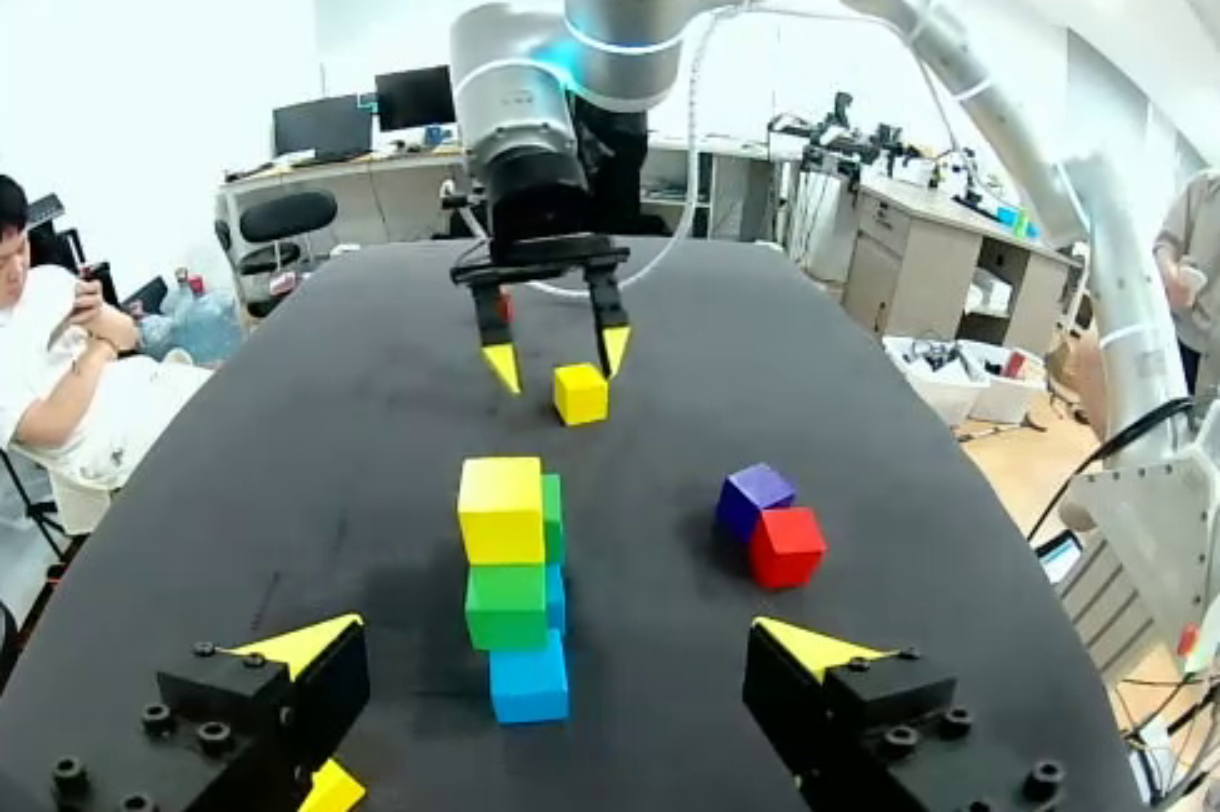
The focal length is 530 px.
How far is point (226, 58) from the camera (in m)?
1.95
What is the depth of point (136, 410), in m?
0.85
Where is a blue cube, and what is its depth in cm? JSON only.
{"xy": [526, 678], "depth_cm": 19.2}
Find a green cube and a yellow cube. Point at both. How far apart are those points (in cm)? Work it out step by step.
Green cube: pixel (506, 603), depth ~ 18.8 cm
Yellow cube: pixel (498, 490), depth ~ 19.4 cm
Gap across the image ~ 4.2 cm
Depth gap = 19.4 - 18.8 = 0.6 cm
Total distance = sqrt(gap across the image**2 + depth gap**2) = sqrt(4.2**2 + 0.6**2) = 4.2 cm
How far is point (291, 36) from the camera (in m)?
2.33
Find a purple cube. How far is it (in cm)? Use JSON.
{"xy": [756, 490], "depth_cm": 27.4}
